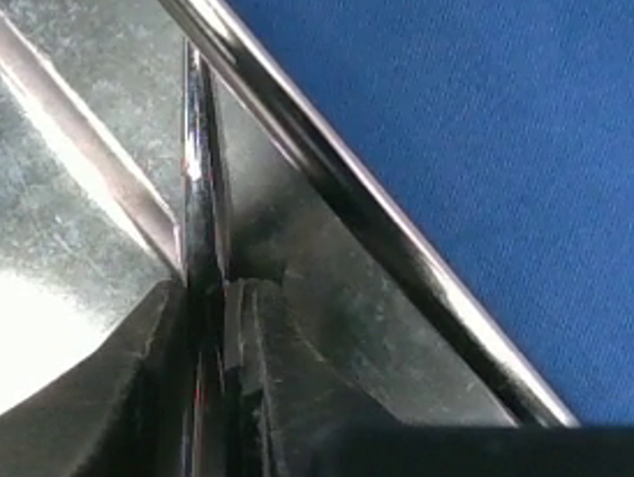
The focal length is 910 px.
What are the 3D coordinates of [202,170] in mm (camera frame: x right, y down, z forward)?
(-19, -11, 148)

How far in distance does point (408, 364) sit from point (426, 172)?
3.2 cm

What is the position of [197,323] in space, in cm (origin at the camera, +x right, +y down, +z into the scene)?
(-1.9, 1.3, 14.3)

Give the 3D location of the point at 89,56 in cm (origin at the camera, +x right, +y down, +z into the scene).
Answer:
(-3.8, -3.0, 14.7)

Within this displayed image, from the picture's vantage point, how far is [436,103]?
0.14 meters

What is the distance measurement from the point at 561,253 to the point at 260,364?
6.6 centimetres

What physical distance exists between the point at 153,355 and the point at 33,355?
0.06 meters

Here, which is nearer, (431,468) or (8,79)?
(431,468)

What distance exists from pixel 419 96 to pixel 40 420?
0.08m

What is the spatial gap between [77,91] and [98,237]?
0.03m

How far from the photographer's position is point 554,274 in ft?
0.49

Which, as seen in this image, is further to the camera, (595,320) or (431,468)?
(595,320)

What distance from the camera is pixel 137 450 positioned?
0.311 ft

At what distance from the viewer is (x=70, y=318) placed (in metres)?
0.15

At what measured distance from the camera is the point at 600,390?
15.2 cm

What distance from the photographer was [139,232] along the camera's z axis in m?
0.15

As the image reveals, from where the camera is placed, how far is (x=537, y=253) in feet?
0.49

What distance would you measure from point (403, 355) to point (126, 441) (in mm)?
75

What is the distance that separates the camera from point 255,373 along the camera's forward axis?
0.327 ft

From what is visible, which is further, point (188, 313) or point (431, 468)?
point (188, 313)

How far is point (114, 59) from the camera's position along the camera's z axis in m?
0.15
